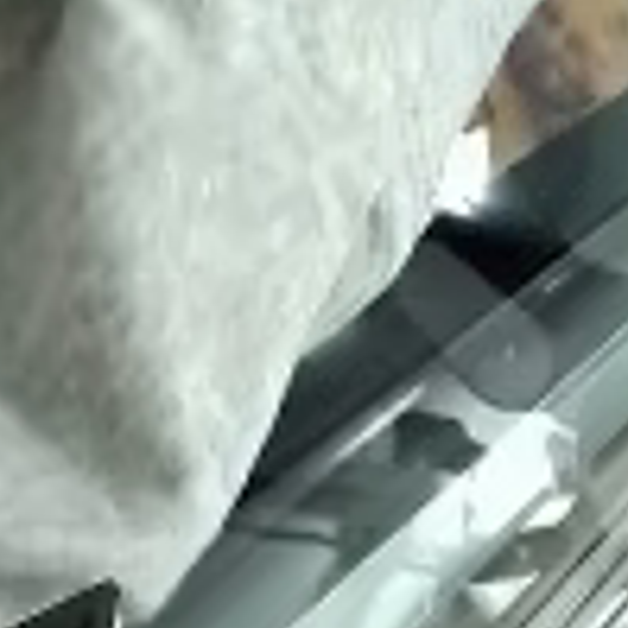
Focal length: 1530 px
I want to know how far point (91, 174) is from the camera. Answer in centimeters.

about 25.6 centimeters

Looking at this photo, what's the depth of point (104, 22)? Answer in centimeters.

about 25.3 centimeters

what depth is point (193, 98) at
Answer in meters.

about 0.268 meters

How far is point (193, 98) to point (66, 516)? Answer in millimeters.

about 76 millimeters

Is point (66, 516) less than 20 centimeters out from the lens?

no

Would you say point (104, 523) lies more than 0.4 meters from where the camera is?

no

